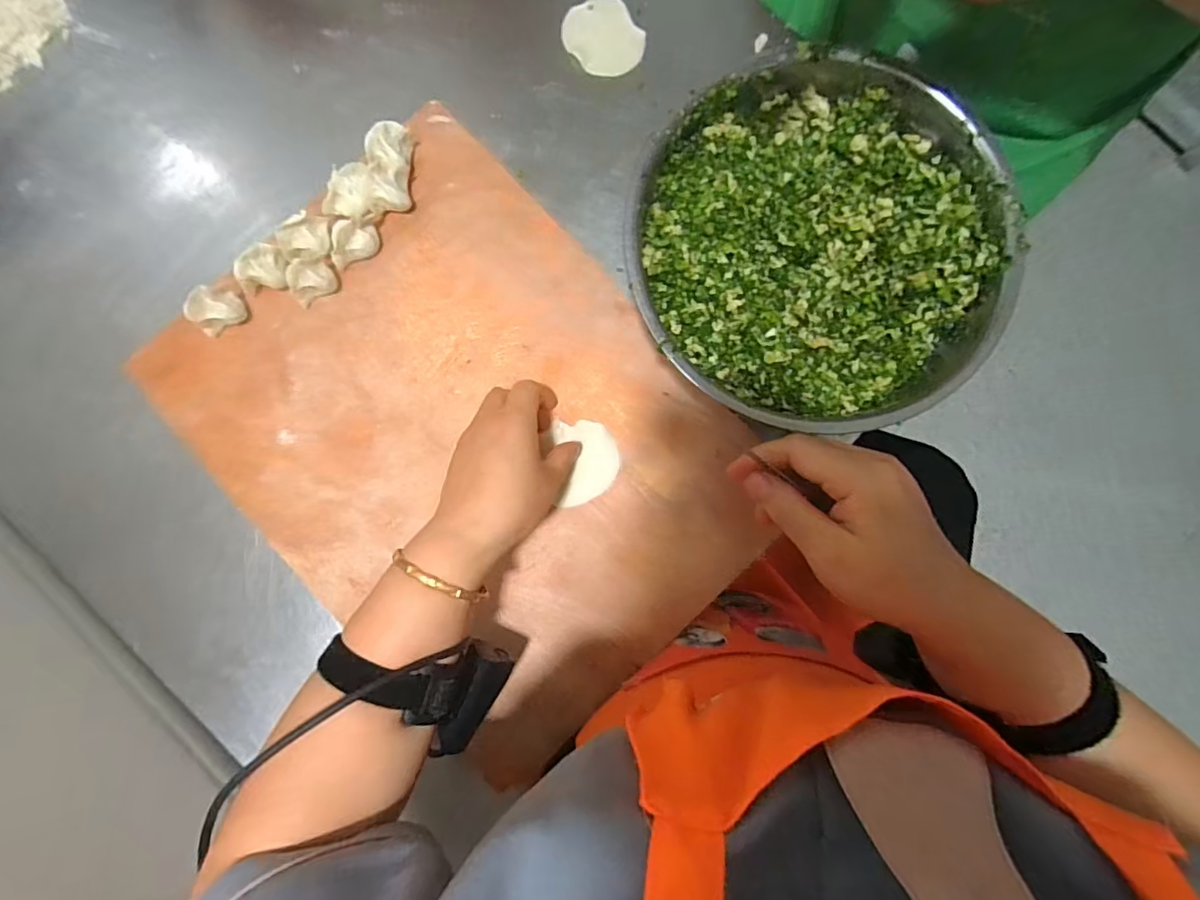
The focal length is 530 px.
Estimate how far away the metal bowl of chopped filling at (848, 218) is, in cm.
41.9
